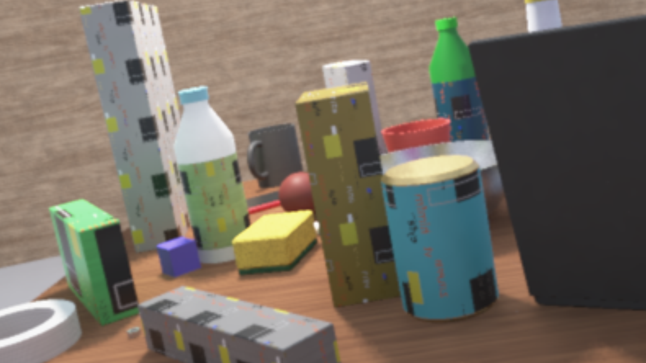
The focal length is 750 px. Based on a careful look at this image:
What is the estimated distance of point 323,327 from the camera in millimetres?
482

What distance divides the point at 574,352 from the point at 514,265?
17.3 cm

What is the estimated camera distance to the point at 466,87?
1021mm

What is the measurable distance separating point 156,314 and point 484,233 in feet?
0.836

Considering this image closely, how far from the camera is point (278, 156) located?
3.815ft

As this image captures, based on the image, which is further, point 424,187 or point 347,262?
point 347,262

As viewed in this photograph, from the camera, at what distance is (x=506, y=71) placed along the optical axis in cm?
46.9

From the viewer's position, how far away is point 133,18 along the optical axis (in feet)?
2.924

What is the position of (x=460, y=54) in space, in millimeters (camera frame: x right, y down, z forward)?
(190, -175, 1019)

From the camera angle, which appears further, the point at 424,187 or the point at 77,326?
the point at 77,326

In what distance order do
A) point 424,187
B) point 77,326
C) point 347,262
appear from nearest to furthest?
point 424,187 → point 347,262 → point 77,326

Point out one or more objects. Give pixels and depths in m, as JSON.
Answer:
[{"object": "bottle", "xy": [457, 85], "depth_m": 1.020}, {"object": "cube", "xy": [179, 257], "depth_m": 0.797}, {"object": "box", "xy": [95, 260], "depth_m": 0.679}]

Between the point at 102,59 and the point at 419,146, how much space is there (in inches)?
15.09

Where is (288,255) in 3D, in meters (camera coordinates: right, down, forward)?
(-0.033, 0.072, 0.737)

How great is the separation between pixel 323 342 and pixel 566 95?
0.218 meters

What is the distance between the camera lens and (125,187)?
0.912 m

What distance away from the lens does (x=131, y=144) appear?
0.903 m

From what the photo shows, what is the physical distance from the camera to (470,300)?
0.539 metres
